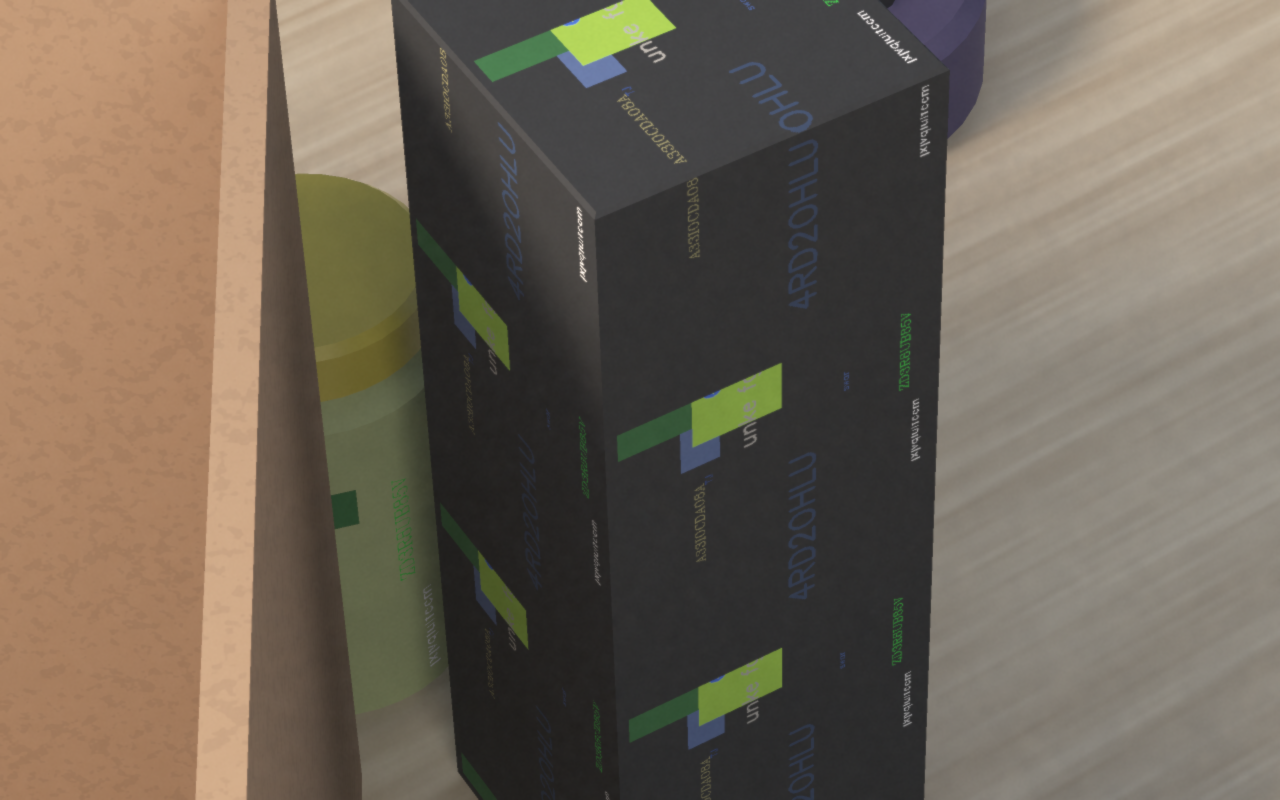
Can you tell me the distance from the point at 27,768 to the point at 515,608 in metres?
0.124

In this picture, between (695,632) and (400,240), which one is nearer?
(695,632)

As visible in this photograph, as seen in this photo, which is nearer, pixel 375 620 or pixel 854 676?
pixel 854 676

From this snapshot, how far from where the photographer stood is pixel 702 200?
702 millimetres

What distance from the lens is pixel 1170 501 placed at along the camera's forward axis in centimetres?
93.4

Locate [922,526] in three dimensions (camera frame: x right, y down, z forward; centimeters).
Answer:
(5.3, 2.4, 79.3)

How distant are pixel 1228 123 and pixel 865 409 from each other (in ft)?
0.951

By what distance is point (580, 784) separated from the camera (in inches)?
32.01

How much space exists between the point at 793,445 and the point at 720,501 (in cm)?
1.7

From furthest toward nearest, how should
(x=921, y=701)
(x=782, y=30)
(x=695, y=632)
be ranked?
1. (x=921, y=701)
2. (x=695, y=632)
3. (x=782, y=30)

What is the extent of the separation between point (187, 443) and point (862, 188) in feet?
0.505

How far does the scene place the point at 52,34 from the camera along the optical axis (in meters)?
0.729

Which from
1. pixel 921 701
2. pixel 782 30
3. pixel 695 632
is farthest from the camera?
pixel 921 701

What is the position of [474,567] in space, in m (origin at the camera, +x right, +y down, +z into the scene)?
(-0.032, 0.033, 0.819)

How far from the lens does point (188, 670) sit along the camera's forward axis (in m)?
0.847

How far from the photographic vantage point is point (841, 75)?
0.713 meters

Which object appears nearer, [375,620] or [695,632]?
[695,632]

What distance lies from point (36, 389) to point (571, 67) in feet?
0.447

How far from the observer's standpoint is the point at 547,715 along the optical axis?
0.814 metres

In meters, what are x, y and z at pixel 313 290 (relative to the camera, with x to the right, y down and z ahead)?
(-0.064, -0.022, 0.829)

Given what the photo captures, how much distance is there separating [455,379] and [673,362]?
0.073 metres

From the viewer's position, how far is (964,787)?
87.8 cm

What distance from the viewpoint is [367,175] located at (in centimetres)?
101.8
